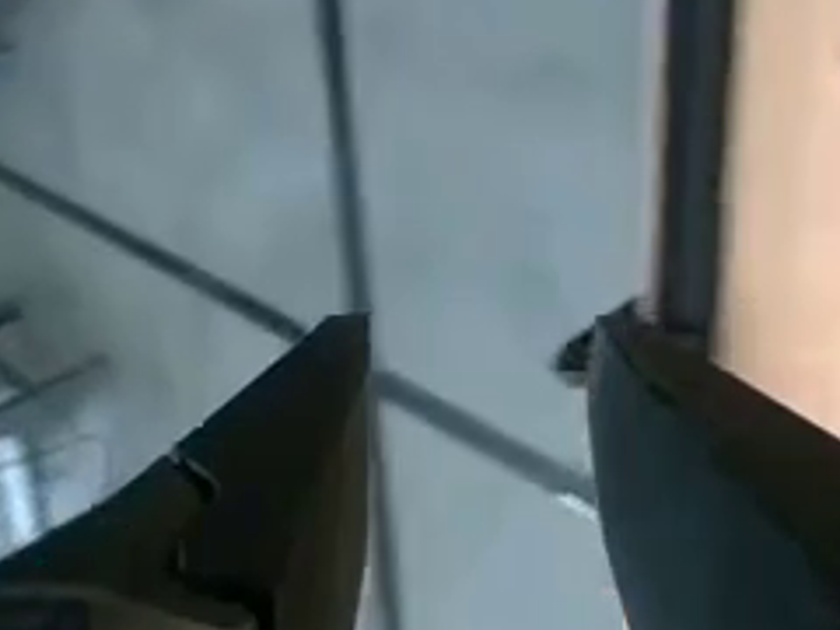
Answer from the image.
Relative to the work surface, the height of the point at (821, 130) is 0 inches.
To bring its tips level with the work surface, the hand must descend 12 inches.
